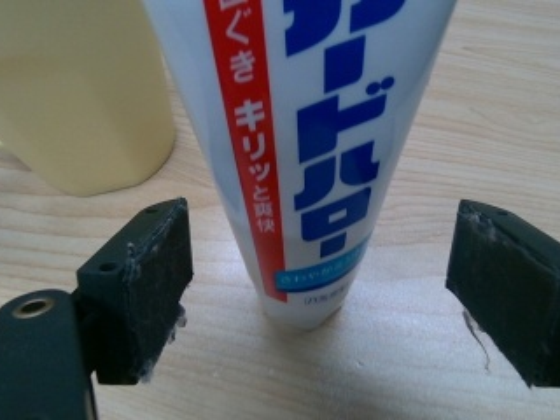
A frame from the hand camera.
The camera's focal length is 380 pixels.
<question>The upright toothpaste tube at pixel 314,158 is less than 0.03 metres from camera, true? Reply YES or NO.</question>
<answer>NO</answer>
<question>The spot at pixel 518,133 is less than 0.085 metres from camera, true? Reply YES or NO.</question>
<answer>NO</answer>
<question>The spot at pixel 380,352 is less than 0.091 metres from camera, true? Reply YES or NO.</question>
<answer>NO</answer>
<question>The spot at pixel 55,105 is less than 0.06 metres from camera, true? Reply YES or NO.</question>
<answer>NO</answer>
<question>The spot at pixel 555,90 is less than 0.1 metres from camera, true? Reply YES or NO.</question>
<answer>NO</answer>
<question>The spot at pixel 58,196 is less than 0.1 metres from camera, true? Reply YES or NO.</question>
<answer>NO</answer>
